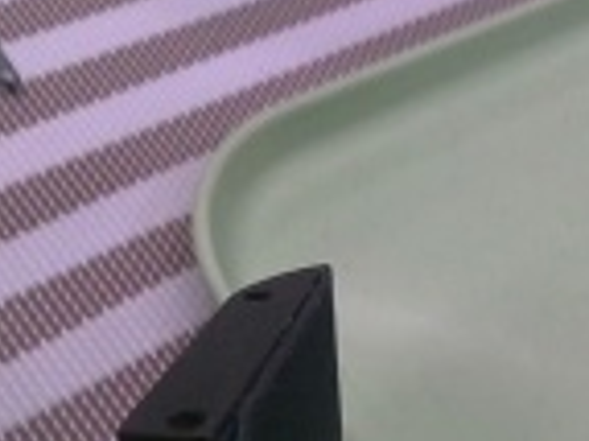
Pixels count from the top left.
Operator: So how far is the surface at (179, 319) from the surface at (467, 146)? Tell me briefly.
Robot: The real-world distance between the surface at (179, 319) and the surface at (467, 146) is approximately 74 millimeters.
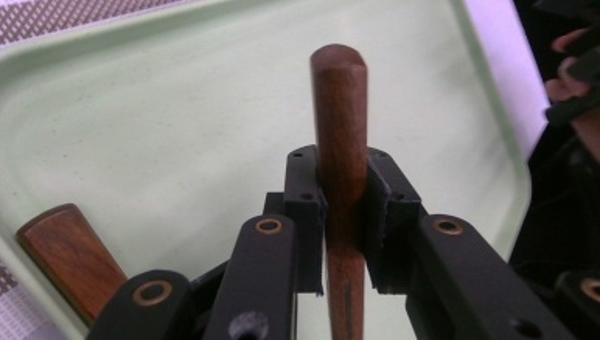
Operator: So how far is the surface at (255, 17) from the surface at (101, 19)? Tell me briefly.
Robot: The real-world distance between the surface at (255, 17) and the surface at (101, 19) is approximately 71 millimeters.
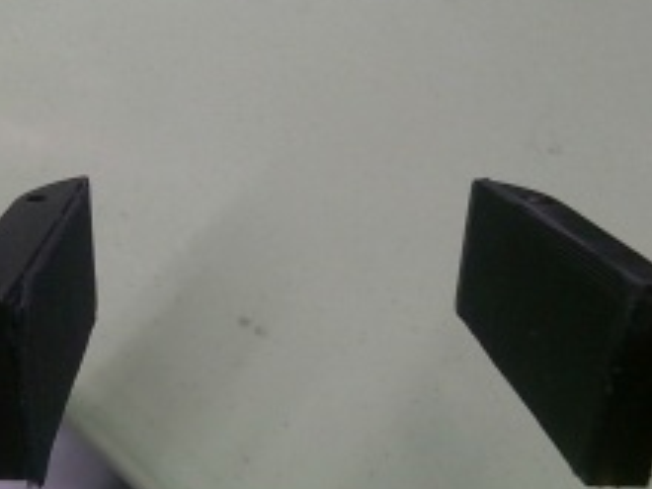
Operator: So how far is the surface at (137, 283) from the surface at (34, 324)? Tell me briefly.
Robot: The real-world distance between the surface at (137, 283) and the surface at (34, 324) is approximately 76 millimeters.
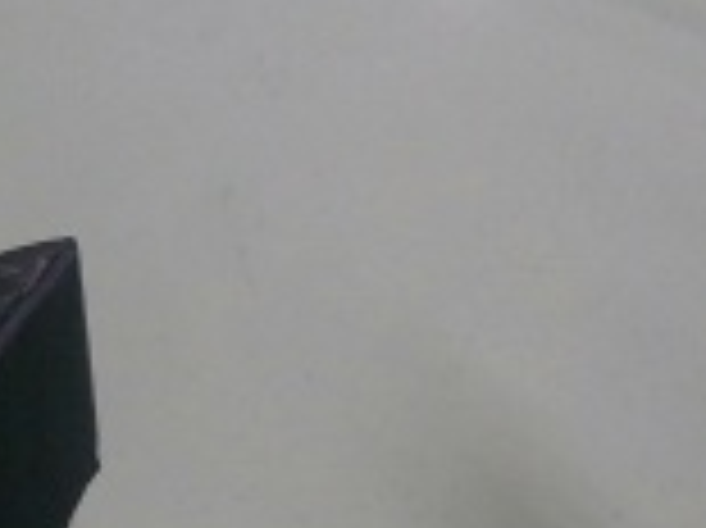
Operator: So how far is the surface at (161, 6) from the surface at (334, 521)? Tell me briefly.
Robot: The real-world distance between the surface at (161, 6) and the surface at (334, 521) is approximately 176 millimeters.
